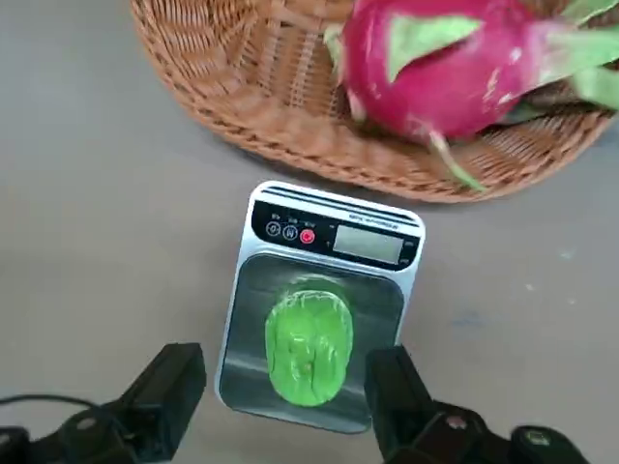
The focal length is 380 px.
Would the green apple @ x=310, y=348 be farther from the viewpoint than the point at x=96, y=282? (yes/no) No.
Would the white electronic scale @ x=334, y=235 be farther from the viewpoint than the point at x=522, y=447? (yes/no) Yes.
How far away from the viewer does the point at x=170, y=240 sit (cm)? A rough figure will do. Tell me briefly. Relative to the camera, the point at x=170, y=240 sits at a depth of 33 centimeters.
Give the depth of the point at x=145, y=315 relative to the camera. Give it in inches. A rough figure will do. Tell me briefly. Seen from the camera, the point at x=145, y=315 lies at a depth of 13 inches.
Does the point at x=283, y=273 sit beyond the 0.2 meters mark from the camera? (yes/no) Yes.
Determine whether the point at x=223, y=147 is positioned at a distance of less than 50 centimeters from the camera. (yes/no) Yes.
